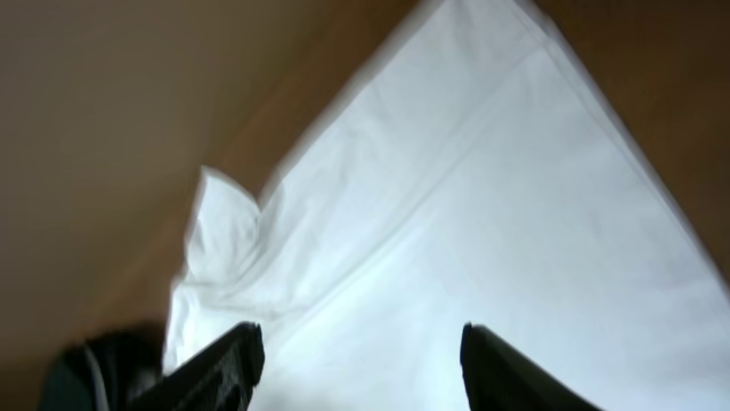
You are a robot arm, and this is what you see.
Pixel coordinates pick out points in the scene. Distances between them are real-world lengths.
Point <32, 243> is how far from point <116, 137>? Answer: approx. 26.1 cm
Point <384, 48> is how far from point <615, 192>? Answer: approx. 27.9 cm
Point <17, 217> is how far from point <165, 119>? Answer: approx. 26.1 cm
